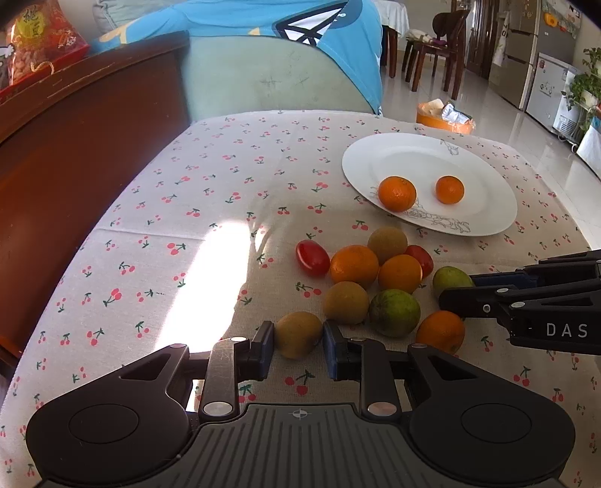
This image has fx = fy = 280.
- am i right that pixel (391, 335) is further from camera than pixel (258, 219)
- No
- Quick one: depth of pixel (119, 85)?
- Roughly 23.5 cm
- From the camera, how far is the brownish fruit at pixel (298, 333)?
- Roughly 14.0 cm
- So is pixel (189, 33) further from the camera than 20 cm, would you say?
- Yes
- Do you think pixel (342, 308) or pixel (249, 362) is closer to the camera?
- Pixel (249, 362)
- Can you tell how far pixel (462, 295) is from the camera?
- Roughly 15.0 cm
